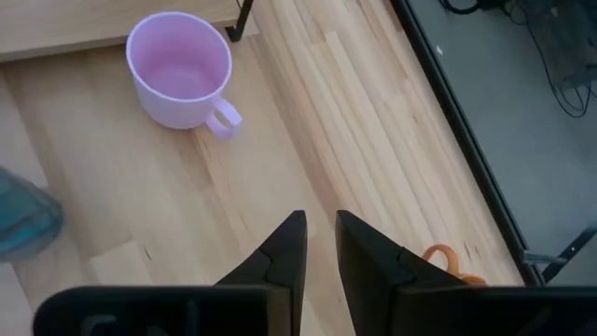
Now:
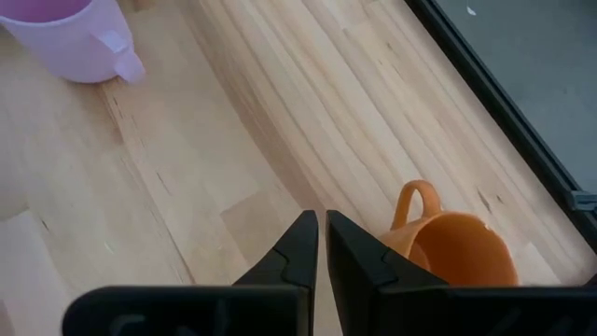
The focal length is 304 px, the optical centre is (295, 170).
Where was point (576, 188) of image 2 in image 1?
[526, 247]
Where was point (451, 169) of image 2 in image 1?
[448, 225]
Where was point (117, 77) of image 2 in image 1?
[206, 126]
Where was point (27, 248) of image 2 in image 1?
[133, 274]
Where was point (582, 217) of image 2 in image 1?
[527, 268]
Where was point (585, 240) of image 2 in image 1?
[525, 284]
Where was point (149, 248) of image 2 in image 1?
hidden
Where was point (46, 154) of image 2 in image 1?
[147, 190]
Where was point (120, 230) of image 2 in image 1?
[210, 262]
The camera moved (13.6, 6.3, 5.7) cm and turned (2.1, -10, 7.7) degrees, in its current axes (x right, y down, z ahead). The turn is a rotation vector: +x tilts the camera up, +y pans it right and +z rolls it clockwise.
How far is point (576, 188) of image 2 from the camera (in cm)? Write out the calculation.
Same point in image 1: (526, 247)
Lens distortion: small
With the camera's turn undone = (526, 247) rotated by (-2.1, 10, -7.7) degrees = (638, 232)
Shift in x = 638 − 576 = 62 px
Pixels from centre = 638 − 295 = 343 px
Depth = (focal length × move right − pixels from centre × move ahead) ÷ shift = (304 × 13.6 − 343 × 5.7) ÷ 62 = (4134.4 − 1955.1) ÷ 62 = 2179.3 ÷ 62 = 35.2 cm
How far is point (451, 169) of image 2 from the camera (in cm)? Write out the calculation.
Same point in image 1: (448, 225)
Lens distortion: small
With the camera's turn undone = (448, 225) rotated by (-2.1, 10, -7.7) degrees = (531, 216)
Shift in x = 531 − 451 = 80 px
Pixels from centre = 531 − 295 = 236 px
Depth = (focal length × move right − pixels from centre × move ahead) ÷ shift = (304 × 13.6 − 236 × 5.7) ÷ 80 = (4134.4 − 1345.2) ÷ 80 = 2789.2 ÷ 80 = 34.9 cm
